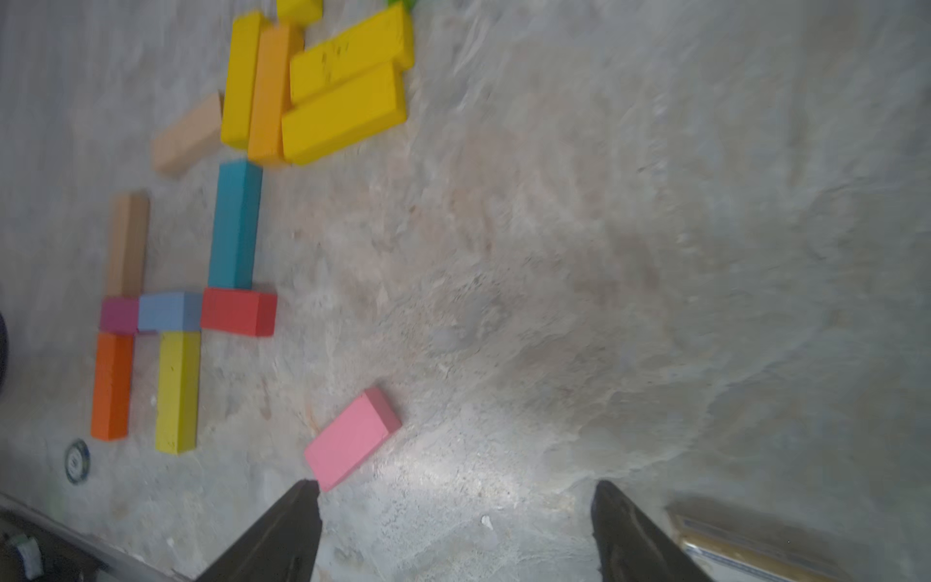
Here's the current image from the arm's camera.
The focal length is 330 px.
I need to move sideways to line up with the light blue block seen at (240, 174), and the move is 160 mm to the left.
Ignoring sideways offset, the yellow block seen at (179, 356) is ahead of the fingertips along the gripper's pointing direction by 151 mm.
Measured sideways from the fingers, the position of the yellow block seen at (179, 356) is 217 mm to the left.
The left/right gap between the gripper fingers and the pink block seen at (366, 423) measures 51 mm to the left.
To bring the jaws onto the light blue block seen at (240, 174) vertically in the wrist view, the gripper should travel 62 mm up.
The along-axis distance from the fingertips to the light blue block seen at (240, 174) works out to 196 mm.
Moving straight along its axis, the tool tip reaches the level of the pink block seen at (366, 423) after 80 mm.
I need to move sideways to line up with the red block seen at (237, 310), and the move is 156 mm to the left.
